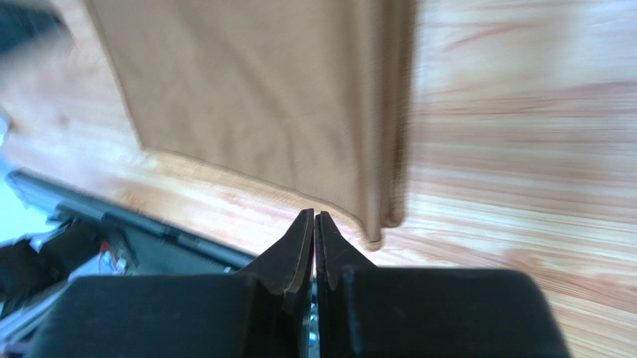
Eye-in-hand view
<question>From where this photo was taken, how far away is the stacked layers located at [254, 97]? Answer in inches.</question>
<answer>8.0 inches</answer>
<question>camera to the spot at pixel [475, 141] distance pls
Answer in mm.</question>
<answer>148 millimetres</answer>
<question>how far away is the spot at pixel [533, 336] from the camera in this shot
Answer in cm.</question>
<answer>3.0 centimetres</answer>
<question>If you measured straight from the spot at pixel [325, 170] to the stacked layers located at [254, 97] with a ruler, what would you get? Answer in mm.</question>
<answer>65 millimetres</answer>
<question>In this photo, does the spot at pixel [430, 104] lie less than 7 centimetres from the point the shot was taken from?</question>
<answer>nope</answer>
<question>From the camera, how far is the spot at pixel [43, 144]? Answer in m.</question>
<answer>0.449 metres</answer>
